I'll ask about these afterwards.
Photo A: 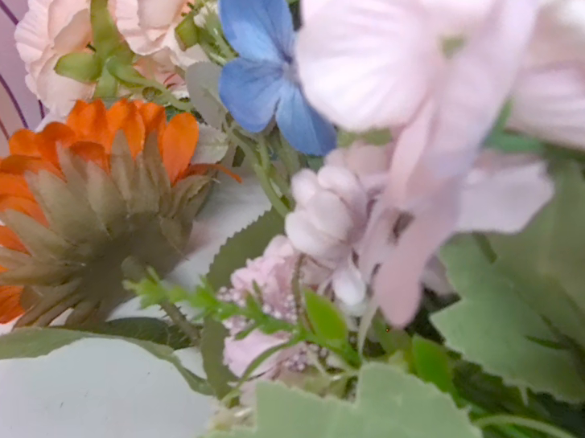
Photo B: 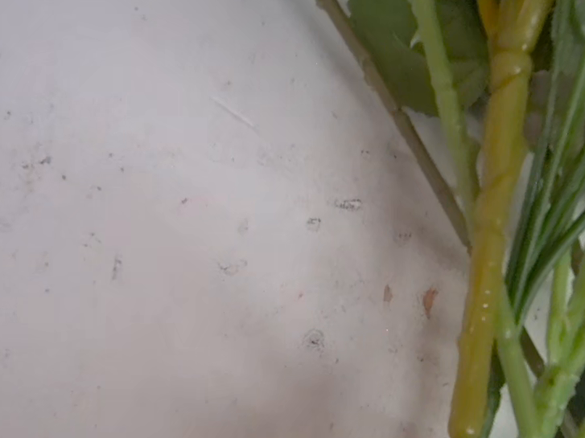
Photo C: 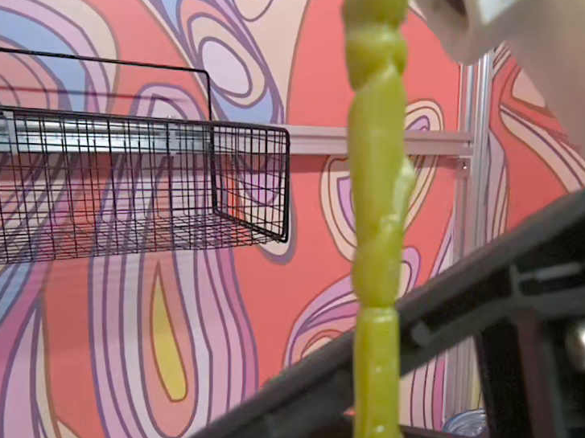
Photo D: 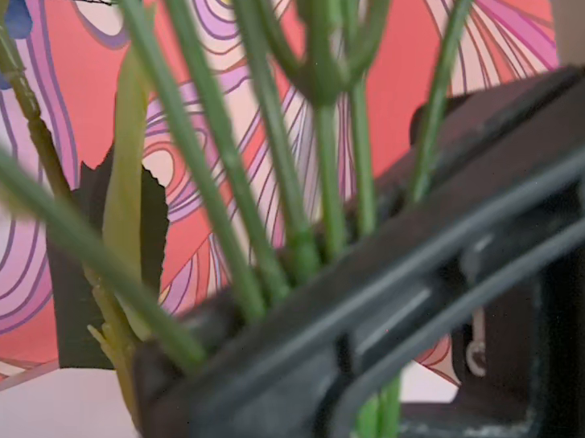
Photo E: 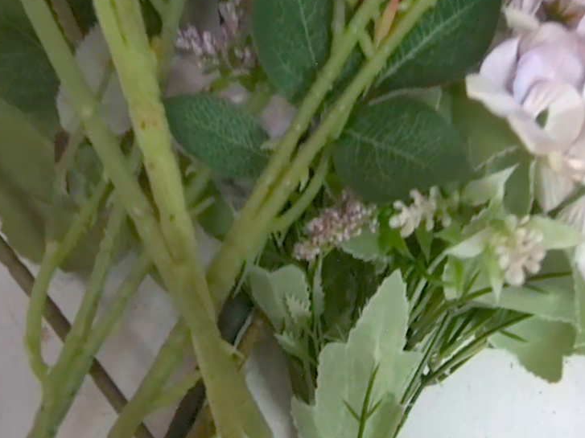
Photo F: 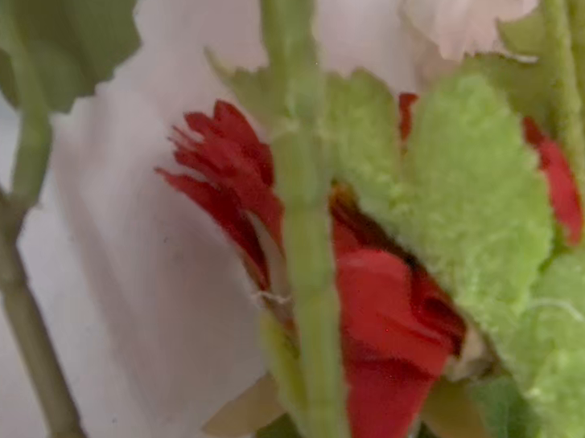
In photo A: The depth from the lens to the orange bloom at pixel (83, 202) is 19.8 cm.
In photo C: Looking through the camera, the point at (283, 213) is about 65.8 cm away.
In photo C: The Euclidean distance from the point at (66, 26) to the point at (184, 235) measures 21.0 cm.
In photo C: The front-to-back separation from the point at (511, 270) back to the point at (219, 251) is 57.0 cm.
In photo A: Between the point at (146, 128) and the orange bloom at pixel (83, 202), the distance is 3.3 cm.
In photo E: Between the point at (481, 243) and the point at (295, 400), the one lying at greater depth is the point at (295, 400).
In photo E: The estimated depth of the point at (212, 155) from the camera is 15.7 cm.
